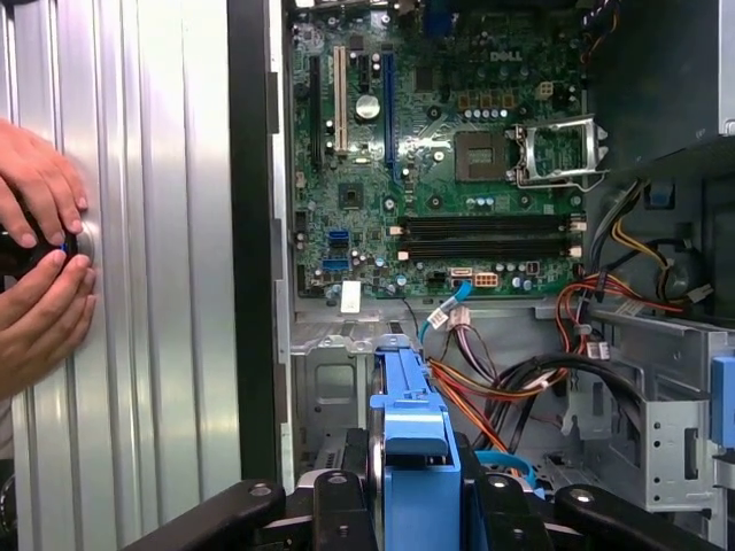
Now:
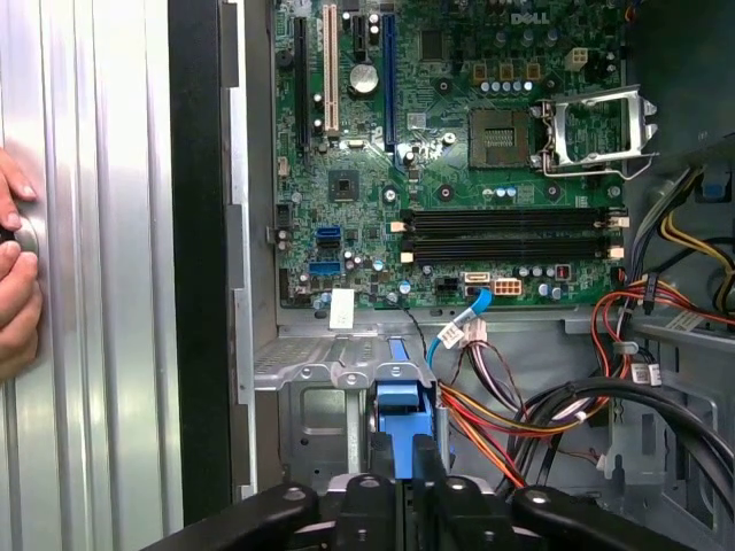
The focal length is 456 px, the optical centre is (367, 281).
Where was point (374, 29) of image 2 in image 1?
[376, 66]
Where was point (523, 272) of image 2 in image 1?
[499, 268]
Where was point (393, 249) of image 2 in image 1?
[392, 249]
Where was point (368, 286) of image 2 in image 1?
[371, 279]
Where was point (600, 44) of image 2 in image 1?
[564, 77]
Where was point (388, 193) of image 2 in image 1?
[388, 202]
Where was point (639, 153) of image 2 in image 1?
[593, 170]
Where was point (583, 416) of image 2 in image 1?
[546, 384]
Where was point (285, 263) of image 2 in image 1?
[302, 260]
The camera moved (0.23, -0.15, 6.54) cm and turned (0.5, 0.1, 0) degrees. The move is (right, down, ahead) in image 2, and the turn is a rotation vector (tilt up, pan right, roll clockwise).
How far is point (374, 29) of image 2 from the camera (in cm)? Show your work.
Same point in image 1: (376, 66)
Lens distortion: small
Corrected for the turn = (376, 66) rotated by (-0.5, -0.1, 0) degrees = (375, 71)
Disparity in y = 71 - 29 = 42 px
Pixels from centre = 71 - 281 = -210 px
Depth = (focal length * move down - pixels from centre * move ahead) / disparity = (456 * (-0.15) - (-210) * 6.54) / 42 = (-68.4 - (-1373.4)) / 42 = 1305 / 42 = 31.1 cm
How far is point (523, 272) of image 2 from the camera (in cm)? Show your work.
Same point in image 1: (499, 268)
Lens distortion: small
Corrected for the turn = (499, 268) rotated by (-0.5, -0.1, 0) degrees = (498, 272)
Disparity in x = 498 - 523 = -25 px
Pixels from centre = 498 - 367 = 131 px
Depth = (focal length * move right - pixels from centre * move ahead) / disparity = (456 * 0.23 - 131 * 6.54) / (-25) = (104.88 - 856.74) / (-25) = -751.86 / (-25) = 30.1 cm
